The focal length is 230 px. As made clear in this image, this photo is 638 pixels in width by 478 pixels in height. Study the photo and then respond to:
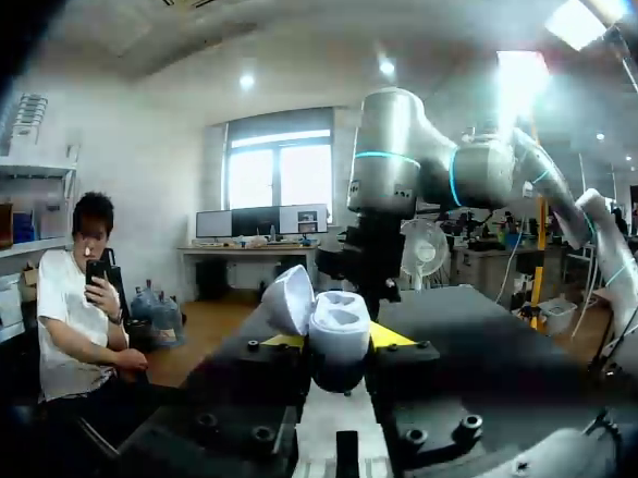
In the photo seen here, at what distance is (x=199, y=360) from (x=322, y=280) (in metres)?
1.780

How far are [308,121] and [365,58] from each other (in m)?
1.280

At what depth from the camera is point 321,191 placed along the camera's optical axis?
2991 mm

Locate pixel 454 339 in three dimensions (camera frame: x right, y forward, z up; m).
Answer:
(0.265, 0.366, -0.202)

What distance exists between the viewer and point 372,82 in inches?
85.73

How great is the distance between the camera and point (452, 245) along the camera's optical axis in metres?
1.672

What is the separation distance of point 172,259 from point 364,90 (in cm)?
311.9

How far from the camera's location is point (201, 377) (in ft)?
0.989

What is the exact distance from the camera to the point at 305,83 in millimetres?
2214

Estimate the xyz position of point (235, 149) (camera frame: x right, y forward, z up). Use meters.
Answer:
(-1.273, 3.112, 1.331)

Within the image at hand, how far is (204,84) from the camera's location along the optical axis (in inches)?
75.77

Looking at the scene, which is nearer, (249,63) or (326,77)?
(249,63)

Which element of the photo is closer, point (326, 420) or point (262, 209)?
point (326, 420)

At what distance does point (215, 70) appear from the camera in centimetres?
173.8

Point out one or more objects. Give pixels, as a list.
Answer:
- earbud case (338,319)

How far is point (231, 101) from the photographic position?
2415 millimetres

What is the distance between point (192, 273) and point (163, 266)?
0.524 m

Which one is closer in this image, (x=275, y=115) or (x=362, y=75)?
(x=362, y=75)
